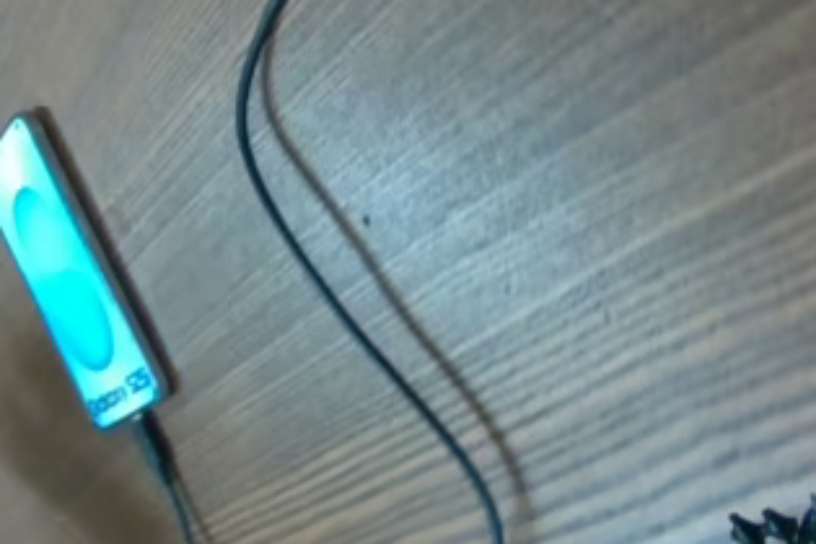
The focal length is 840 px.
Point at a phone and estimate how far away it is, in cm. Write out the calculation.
Position in the image: (58, 249)
Edge pixels: (2, 136), (137, 413)
Span in the image = √((137 - 2)² + (413 - 136)²) = 308 px
Actual span ≈ 14.2 cm
Distance from the camera = focal length × actual span / span in the image = 840 × 14.2 / 308 = 38.7 cm
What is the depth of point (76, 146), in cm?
36.8
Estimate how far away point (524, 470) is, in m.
0.26
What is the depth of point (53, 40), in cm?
35.8
